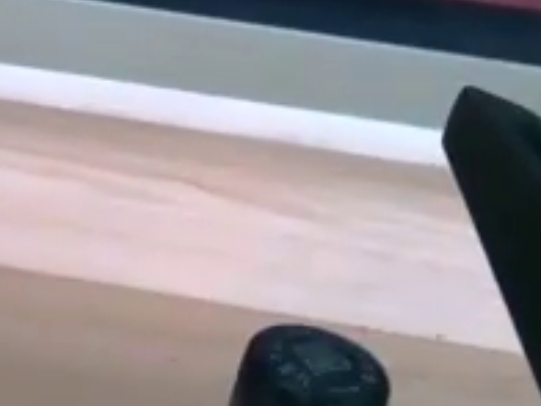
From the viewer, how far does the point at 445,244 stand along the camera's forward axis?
55.2cm

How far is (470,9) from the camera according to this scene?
1993 millimetres

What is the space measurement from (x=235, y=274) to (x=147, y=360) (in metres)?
0.083

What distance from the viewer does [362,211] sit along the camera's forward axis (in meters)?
0.536

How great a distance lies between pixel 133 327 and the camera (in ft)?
1.699

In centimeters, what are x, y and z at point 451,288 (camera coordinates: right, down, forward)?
(9.8, 4.9, 56.8)

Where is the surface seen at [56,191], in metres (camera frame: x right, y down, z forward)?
(-0.122, -0.006, 0.509)

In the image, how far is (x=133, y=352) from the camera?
498 mm

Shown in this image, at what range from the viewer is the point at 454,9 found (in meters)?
1.988

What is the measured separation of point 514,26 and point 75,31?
1.676 meters

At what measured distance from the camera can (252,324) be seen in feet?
1.809

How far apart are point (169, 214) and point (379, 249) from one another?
0.120m

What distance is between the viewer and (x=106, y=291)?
539 millimetres

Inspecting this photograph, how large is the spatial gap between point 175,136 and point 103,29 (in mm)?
71

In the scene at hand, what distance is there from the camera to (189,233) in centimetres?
53.2

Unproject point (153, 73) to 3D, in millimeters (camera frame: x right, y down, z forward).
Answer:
(-56, -62, 433)

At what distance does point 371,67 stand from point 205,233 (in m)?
0.129

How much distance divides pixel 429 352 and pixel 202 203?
164 millimetres
